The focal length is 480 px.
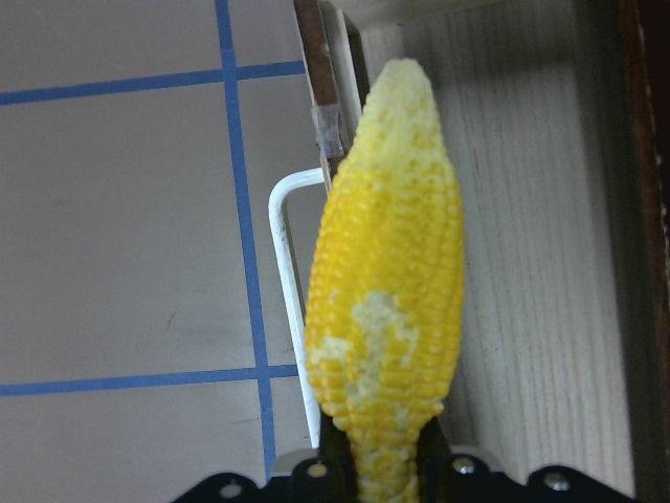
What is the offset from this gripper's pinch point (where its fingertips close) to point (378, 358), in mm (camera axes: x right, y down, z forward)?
(-1, -29, -30)

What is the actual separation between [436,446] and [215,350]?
1.010 ft

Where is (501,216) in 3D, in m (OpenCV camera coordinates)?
(0.090, -0.019, 0.270)

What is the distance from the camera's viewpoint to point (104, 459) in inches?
16.24

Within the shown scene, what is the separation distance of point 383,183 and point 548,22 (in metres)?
0.19

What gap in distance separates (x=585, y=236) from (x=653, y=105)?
91 mm

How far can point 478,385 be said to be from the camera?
0.909 ft

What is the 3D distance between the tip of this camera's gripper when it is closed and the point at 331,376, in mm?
38

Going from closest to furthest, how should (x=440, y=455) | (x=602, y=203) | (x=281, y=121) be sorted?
(x=440, y=455)
(x=602, y=203)
(x=281, y=121)

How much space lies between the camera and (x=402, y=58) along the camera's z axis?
0.26 m

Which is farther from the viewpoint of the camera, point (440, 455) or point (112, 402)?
point (112, 402)

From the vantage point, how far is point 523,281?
272 millimetres

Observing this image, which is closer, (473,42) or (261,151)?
(473,42)

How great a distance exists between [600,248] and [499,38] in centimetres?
12.6

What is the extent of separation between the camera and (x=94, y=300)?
400 millimetres

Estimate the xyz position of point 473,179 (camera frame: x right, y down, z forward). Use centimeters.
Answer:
(7.5, -3.9, 27.0)

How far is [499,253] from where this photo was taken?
0.27m

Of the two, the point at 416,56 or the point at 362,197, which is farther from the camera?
the point at 416,56

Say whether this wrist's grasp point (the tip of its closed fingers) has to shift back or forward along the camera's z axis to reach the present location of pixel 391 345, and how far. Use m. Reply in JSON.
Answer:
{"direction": "back", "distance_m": 0.030}

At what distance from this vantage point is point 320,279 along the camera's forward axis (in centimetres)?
14.0

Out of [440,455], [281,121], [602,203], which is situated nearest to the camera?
[440,455]

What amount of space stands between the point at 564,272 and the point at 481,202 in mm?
60

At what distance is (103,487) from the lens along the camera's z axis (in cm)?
41.5

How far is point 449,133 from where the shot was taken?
26.7 cm

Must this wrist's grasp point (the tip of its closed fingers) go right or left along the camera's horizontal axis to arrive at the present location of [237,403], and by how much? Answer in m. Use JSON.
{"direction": "left", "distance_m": 0.098}

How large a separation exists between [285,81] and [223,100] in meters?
0.05

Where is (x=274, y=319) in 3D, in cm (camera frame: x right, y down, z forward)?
(-5.4, 5.7, 40.1)
